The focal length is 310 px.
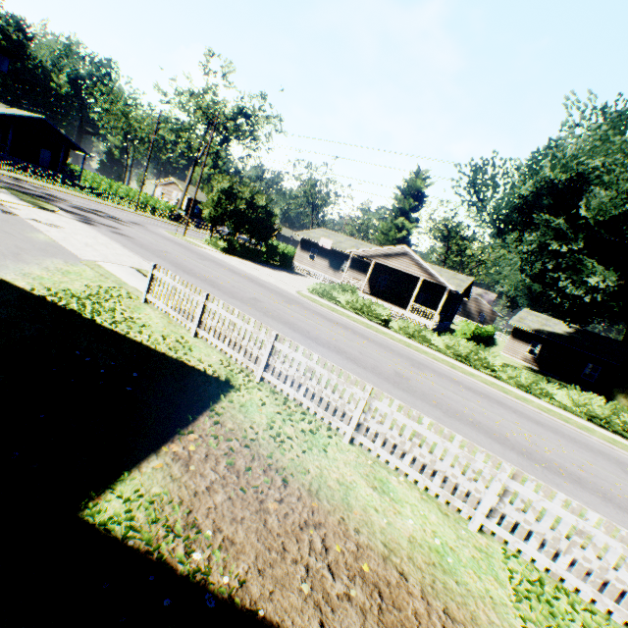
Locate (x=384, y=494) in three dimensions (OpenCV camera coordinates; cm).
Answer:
(118, 304, 529)

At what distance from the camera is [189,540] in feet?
11.1

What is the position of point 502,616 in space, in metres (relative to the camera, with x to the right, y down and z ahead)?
(2.35, 3.76, 3.90)

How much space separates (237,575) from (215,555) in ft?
1.02

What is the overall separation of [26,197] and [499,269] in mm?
83254

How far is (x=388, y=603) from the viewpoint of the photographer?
11.6ft

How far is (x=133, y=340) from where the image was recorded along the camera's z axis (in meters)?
7.27

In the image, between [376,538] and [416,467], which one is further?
[416,467]

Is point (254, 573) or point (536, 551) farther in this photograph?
point (536, 551)

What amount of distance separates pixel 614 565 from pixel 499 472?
3059 millimetres

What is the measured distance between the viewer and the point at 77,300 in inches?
320

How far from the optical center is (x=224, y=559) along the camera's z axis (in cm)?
333

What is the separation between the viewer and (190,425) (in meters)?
5.18

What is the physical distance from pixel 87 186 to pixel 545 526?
149ft

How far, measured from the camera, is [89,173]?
55062mm

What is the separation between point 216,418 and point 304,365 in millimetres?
2173

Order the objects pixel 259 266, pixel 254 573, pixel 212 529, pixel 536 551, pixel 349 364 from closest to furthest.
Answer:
pixel 254 573 → pixel 212 529 → pixel 536 551 → pixel 349 364 → pixel 259 266

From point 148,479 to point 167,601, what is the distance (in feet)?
4.82

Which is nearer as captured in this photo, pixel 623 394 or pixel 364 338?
pixel 364 338

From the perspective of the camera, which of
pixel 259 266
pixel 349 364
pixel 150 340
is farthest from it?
pixel 259 266

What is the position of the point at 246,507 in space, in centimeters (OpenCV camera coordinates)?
(-87, 250, 406)

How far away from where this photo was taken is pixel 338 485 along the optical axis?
16.7 feet

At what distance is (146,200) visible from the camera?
4638 centimetres
